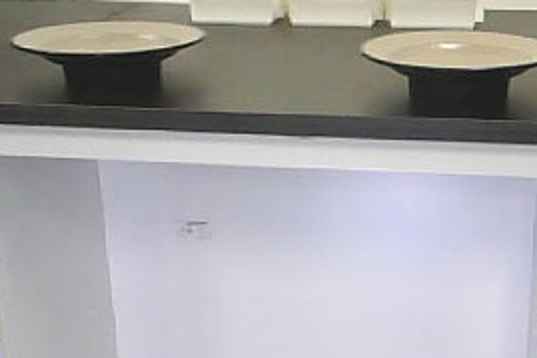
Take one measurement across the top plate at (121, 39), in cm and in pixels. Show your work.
Physical span: about 22.0 cm
Opposite edges: (12, 42), (202, 37)
Span in the image = sqrt((202 - 12)^2 + (42 - 37)^2) = 190 px
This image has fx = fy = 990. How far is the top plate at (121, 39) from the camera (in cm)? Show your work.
Distance from the camera = focal length * physical span / span in the image = 990 * 22.0 / 190 = 114.6 cm
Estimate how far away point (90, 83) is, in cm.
116.3
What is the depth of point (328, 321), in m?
1.556
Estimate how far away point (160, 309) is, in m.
1.592
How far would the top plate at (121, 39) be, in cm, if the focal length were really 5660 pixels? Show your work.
Distance from the camera = focal length * physical span / span in the image = 5660 * 22.0 / 190 = 655.4 cm
